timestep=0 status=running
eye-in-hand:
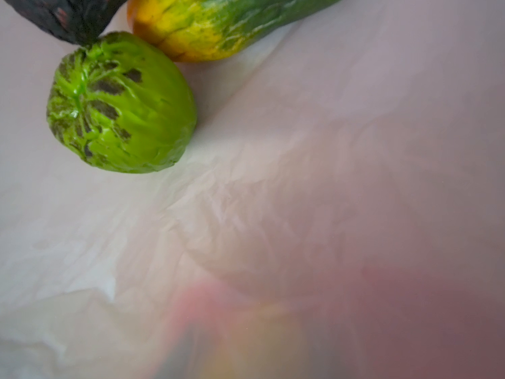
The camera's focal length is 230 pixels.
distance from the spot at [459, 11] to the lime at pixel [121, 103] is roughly 5.5 inches
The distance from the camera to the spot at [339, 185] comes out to 4.6 inches.
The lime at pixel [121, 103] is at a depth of 3.9 inches.
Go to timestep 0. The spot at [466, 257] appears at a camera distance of 3.9 inches.
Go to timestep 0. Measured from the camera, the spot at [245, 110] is 5.1 inches away.
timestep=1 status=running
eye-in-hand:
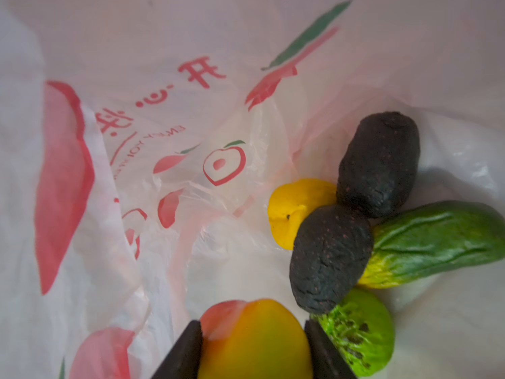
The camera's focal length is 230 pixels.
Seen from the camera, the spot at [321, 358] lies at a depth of 2.8 inches.
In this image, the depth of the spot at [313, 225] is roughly 7.1 inches.
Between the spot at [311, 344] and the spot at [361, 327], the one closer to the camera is the spot at [311, 344].
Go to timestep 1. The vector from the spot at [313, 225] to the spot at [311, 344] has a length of 4.2 inches.
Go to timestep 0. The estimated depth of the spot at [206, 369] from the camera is 6.1 inches.
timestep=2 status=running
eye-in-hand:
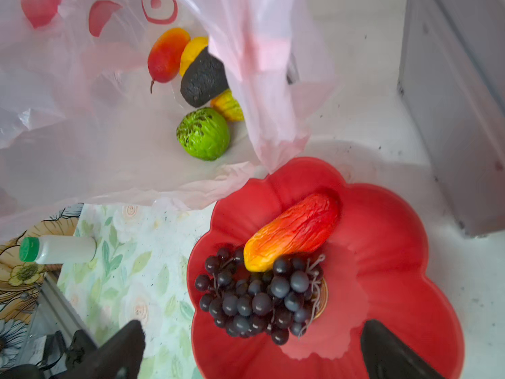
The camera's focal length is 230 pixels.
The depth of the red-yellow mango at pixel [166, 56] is 14.0 inches.
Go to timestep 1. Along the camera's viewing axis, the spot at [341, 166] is 7.9 inches out.
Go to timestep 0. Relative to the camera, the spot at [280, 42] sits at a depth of 4.7 inches.
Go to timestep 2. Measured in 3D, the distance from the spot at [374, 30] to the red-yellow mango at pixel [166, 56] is 11.3 inches.
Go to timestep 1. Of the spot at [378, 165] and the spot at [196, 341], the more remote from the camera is the spot at [378, 165].
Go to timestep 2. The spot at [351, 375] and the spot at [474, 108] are 8.5 inches apart.
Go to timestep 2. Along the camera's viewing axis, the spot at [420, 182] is 8.7 inches out.
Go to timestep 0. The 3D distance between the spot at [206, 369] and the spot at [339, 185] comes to 5.8 inches.
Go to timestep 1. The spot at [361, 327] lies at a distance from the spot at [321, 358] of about 5.2 inches.
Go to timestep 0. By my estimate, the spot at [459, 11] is 3.6 inches from the camera.
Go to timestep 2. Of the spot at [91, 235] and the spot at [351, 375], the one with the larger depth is the spot at [91, 235].
